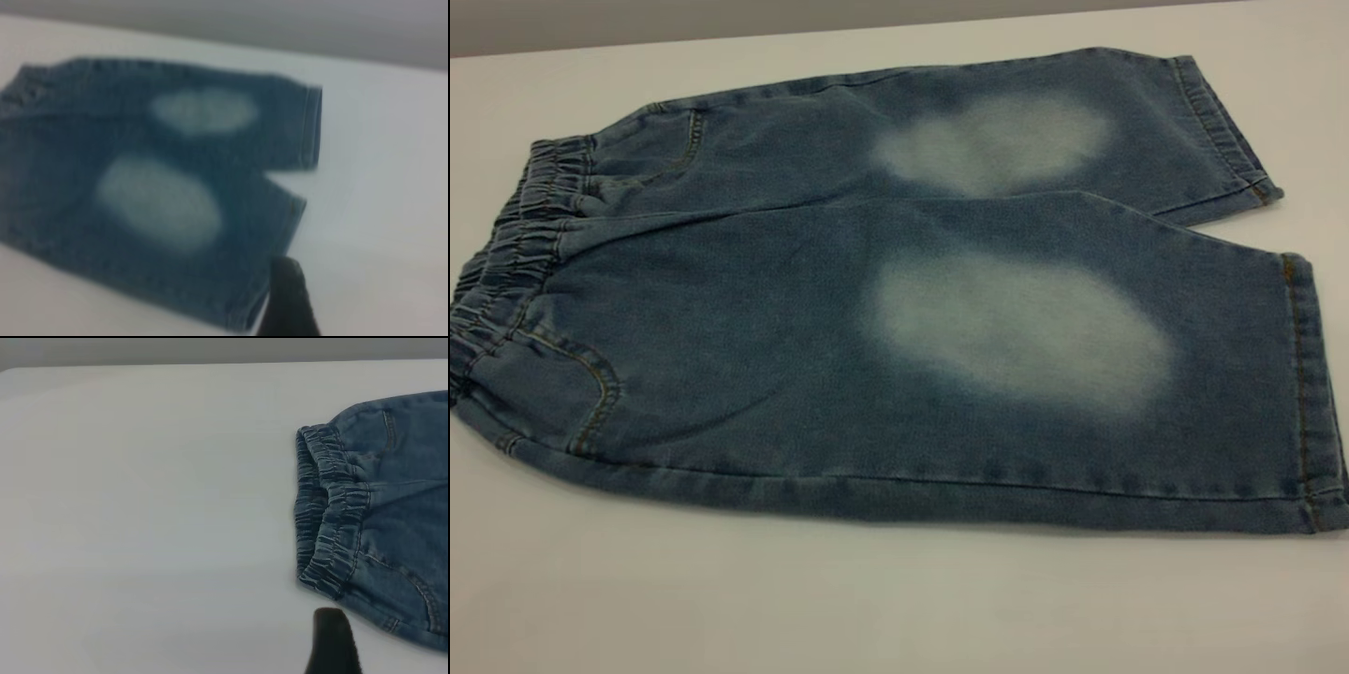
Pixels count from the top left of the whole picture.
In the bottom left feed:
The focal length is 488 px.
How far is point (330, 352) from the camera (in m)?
0.756
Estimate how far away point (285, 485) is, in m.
0.570
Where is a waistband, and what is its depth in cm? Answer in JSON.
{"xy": [327, 537], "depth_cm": 49.6}
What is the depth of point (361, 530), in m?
0.508
